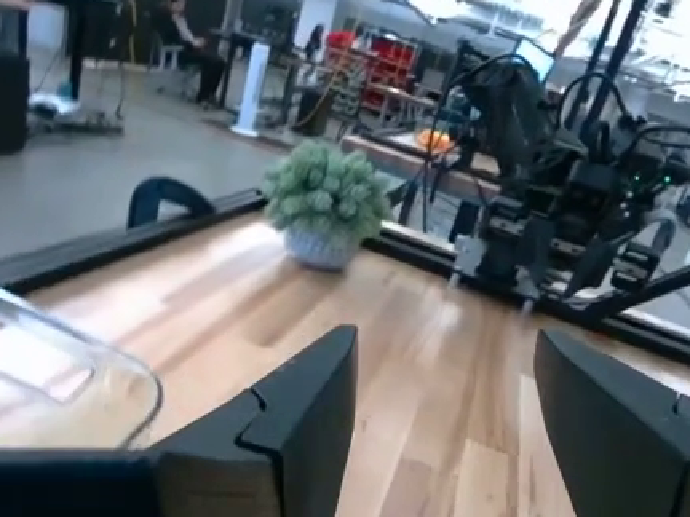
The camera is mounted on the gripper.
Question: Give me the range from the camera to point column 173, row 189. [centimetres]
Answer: 63.9 cm

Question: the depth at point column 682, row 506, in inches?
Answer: 2.2 in

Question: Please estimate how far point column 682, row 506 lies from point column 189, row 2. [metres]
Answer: 5.451 m

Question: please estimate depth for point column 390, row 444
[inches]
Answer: 13.7 in

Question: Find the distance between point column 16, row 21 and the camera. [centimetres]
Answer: 364.6 cm

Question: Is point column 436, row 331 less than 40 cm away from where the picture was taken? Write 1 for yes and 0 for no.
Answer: 0

